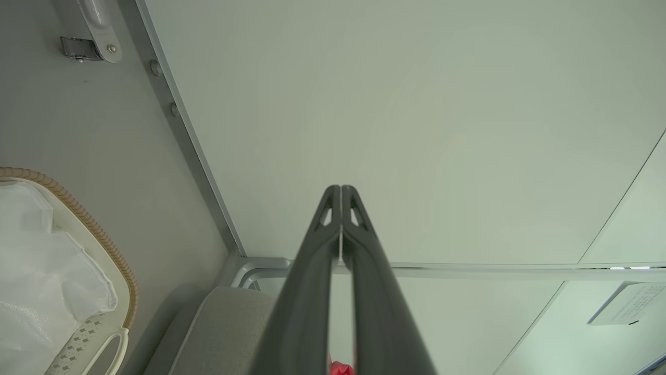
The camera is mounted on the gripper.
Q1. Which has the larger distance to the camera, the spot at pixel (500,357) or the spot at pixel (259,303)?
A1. spot at pixel (500,357)

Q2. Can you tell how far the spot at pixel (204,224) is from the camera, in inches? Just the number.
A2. 31.3

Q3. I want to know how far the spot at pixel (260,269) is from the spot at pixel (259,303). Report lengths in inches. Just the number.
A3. 11.0

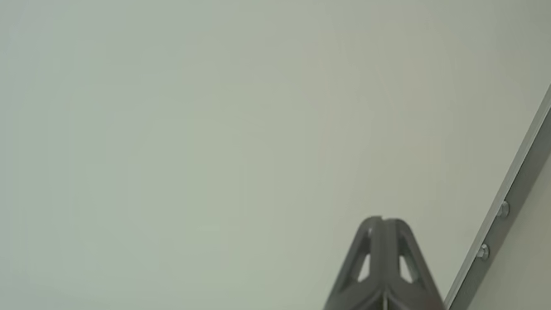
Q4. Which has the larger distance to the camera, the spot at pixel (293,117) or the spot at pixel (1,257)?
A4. spot at pixel (1,257)

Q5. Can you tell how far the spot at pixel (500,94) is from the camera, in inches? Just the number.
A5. 23.7

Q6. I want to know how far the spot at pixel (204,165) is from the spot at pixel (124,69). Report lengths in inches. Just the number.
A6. 6.8

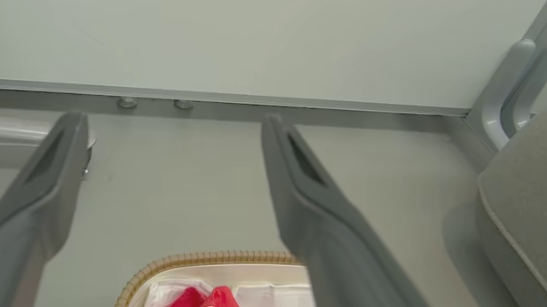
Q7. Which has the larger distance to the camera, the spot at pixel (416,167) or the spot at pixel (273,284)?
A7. spot at pixel (416,167)

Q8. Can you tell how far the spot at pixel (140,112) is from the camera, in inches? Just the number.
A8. 30.7

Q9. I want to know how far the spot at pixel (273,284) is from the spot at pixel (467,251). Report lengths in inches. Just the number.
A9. 15.8

